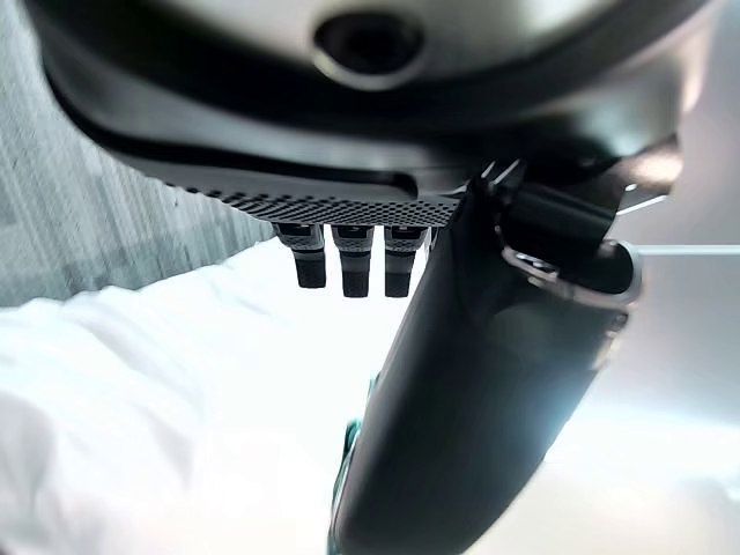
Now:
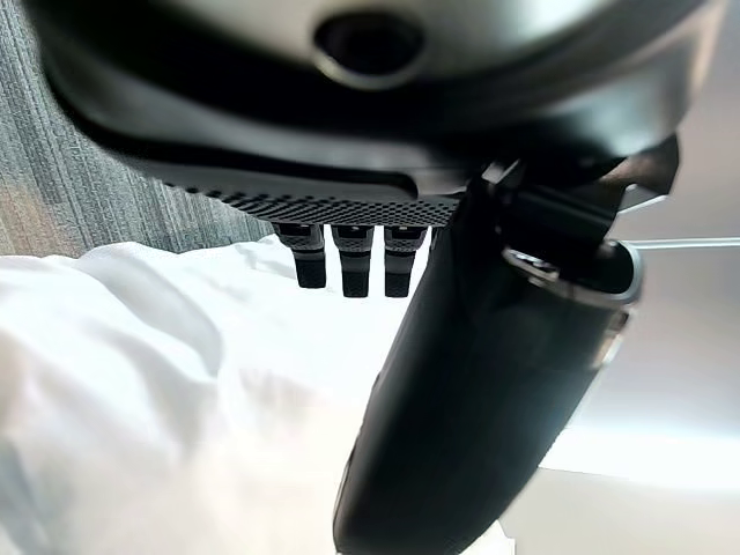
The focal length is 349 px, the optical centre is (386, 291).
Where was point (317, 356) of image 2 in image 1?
[284, 389]
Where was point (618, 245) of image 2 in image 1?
on the gripper
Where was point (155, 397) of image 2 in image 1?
[156, 434]
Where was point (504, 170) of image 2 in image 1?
on the gripper
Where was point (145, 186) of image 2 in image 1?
[99, 202]
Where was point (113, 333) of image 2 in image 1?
[116, 383]
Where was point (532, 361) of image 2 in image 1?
on the gripper
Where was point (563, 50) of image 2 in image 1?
on the gripper
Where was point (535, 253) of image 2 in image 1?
on the gripper
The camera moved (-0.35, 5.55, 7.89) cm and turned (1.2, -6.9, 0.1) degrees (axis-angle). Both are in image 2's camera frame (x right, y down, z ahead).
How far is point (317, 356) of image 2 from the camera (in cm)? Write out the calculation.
Match in image 1: (284, 389)
Lens distortion: small
Corrected for the turn = (284, 389) rotated by (-1.2, 6.9, -0.1) degrees = (328, 394)
Parallax in y = 394 - 356 = 38 px
Pixels from centre = 394 - 291 = 103 px
Depth = (focal length × move down - pixels from centre × move ahead) / parallax = (349 × 5.55 - 103 × 7.89) / 38 = (1936.95 - 812.67) / 38 = 1124.28 / 38 = 29.6 cm
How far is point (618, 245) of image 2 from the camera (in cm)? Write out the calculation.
Match in image 1: it moves with the camera, so can't triangulate
Depth by eye ≈ 6.4 cm
